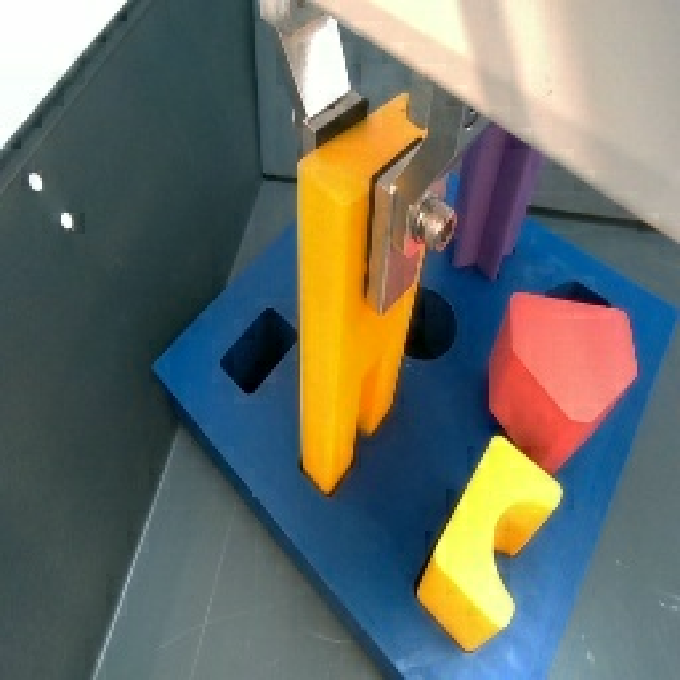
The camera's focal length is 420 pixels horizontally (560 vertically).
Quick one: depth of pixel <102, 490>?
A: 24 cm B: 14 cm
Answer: A
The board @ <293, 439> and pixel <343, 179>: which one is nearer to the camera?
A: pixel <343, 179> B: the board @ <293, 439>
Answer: A
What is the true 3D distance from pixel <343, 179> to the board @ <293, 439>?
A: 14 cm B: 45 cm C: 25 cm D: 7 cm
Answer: A
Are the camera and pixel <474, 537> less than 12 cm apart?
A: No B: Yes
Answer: A
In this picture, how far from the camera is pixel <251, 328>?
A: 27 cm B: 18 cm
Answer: A
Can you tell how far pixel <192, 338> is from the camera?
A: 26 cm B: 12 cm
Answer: A
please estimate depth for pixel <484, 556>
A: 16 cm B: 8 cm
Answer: A
